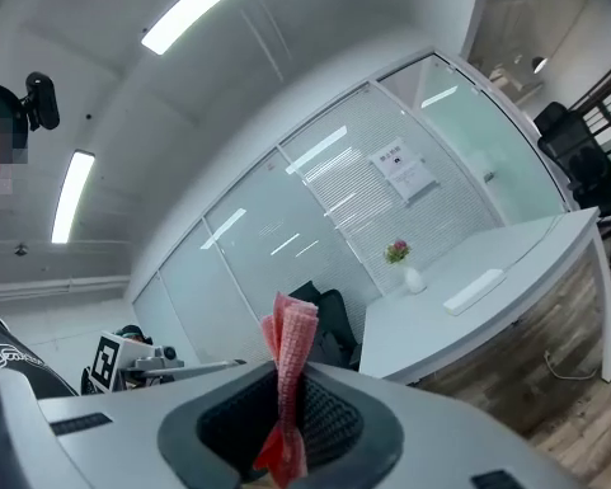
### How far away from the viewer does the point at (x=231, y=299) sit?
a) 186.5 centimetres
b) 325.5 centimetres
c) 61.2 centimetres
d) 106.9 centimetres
a

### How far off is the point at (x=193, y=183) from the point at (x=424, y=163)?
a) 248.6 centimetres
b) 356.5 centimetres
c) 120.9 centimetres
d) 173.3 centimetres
a

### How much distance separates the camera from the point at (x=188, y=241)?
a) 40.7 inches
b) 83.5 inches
b

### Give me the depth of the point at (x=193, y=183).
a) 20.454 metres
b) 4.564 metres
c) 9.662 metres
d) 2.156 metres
d

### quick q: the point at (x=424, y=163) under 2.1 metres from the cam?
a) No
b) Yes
b

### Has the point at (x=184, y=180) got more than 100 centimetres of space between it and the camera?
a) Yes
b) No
a

